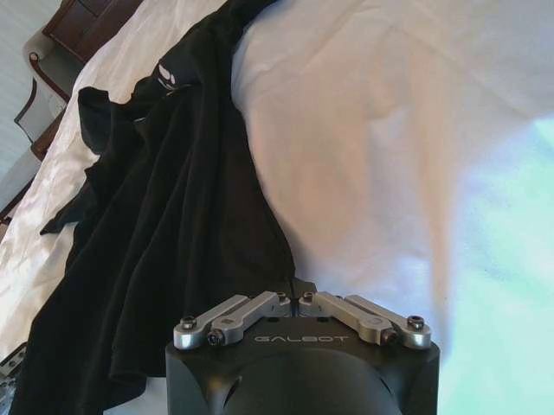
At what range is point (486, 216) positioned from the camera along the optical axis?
17.6cm

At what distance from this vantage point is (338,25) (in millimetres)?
329

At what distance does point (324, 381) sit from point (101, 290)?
1.057 ft

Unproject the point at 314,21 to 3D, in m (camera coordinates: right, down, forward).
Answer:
(0.042, -0.201, 0.360)

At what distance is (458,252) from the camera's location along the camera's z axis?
7.03 inches

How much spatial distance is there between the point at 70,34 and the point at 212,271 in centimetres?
331.5

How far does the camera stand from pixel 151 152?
17.19 inches

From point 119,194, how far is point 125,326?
0.696 ft

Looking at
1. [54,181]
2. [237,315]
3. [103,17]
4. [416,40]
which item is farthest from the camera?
[103,17]

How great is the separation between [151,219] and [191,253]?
0.101 m

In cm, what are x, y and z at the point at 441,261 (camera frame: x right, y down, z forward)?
(9.0, 2.9, 18.2)

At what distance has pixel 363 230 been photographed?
21.8 centimetres

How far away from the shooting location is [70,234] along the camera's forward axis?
0.507 meters

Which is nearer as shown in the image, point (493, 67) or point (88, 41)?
point (493, 67)

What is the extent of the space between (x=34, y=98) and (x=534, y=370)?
4216 mm

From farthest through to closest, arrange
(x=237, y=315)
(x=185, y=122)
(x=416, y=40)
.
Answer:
1. (x=185, y=122)
2. (x=416, y=40)
3. (x=237, y=315)

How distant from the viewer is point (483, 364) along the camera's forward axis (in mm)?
157

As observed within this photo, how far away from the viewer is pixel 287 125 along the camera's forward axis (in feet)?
1.016

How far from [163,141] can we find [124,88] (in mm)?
466

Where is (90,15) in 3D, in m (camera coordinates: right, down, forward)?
(-1.481, -1.554, 2.683)

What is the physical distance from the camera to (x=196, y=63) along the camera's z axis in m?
0.413

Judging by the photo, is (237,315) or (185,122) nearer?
(237,315)

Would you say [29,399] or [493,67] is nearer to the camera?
[493,67]
